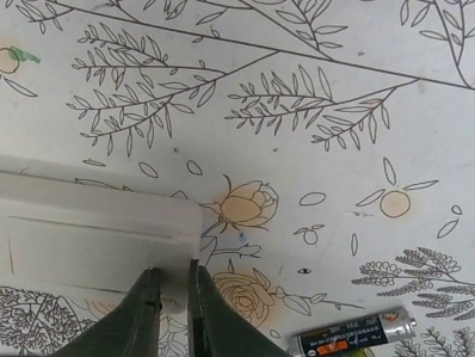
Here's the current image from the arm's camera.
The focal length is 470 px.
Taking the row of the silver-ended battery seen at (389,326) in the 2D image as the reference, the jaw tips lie above it.
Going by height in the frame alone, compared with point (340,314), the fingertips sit higher.
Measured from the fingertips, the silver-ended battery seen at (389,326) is 76 millimeters away.
